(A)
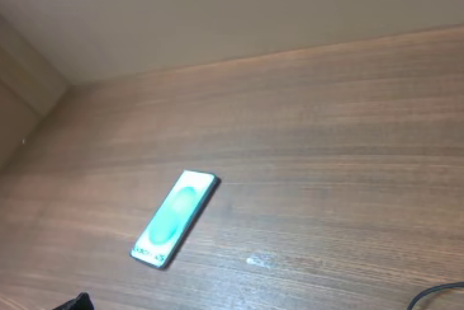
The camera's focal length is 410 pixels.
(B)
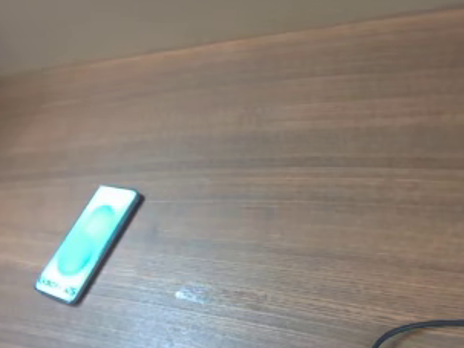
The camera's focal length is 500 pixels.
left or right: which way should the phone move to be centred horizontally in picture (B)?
right
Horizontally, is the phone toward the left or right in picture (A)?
left
